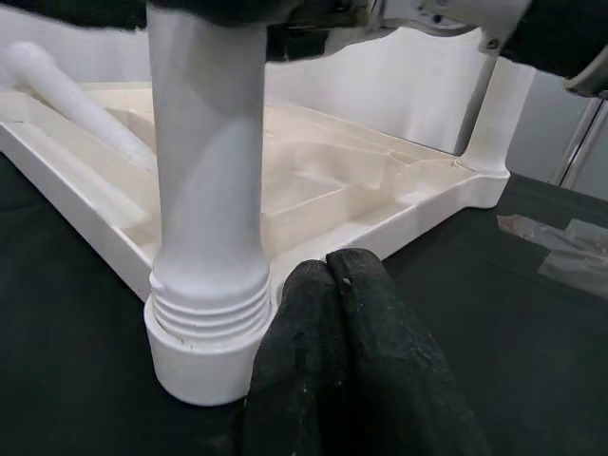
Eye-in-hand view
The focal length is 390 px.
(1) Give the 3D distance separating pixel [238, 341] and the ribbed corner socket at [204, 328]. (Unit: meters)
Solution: Straight line: 0.014 m.
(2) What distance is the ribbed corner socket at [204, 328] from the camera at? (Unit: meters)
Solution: Looks like 0.133 m.
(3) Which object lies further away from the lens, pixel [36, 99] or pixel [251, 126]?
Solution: Pixel [36, 99] is more distant.
